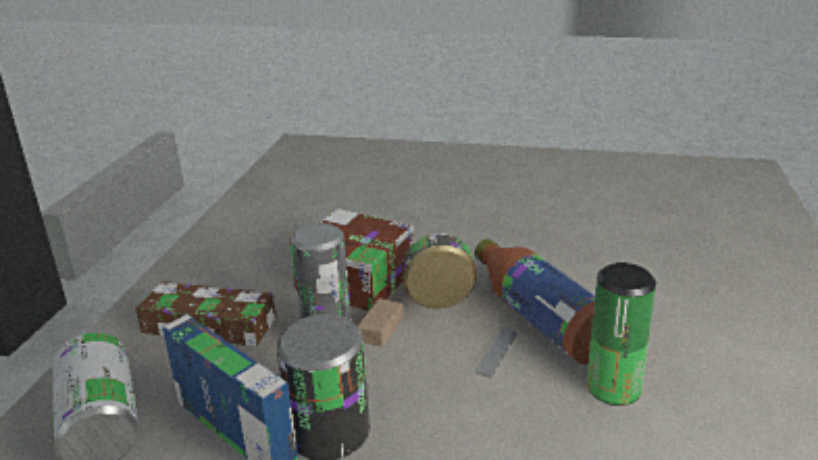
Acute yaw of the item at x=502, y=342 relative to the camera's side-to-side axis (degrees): 63
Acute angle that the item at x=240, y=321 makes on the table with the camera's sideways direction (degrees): 13
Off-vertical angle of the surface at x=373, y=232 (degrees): 90
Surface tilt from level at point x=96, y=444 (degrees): 90
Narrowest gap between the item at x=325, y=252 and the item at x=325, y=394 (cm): 7
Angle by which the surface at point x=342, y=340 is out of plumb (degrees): 89
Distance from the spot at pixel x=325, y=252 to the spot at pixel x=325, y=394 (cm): 16
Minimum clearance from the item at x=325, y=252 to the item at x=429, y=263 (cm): 7
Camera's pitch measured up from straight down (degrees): 60
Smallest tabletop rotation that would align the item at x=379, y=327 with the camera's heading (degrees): 24
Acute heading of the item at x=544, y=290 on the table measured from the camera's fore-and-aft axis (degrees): 28
